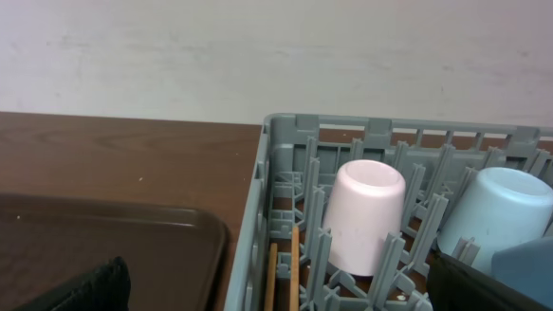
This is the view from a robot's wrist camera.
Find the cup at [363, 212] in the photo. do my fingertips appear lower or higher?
In the photo, the fingertips appear lower than the cup at [363, 212].
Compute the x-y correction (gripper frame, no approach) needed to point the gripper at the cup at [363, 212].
Move 72 millimeters to the right and 61 millimeters down.
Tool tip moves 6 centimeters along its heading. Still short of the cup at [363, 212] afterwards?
yep
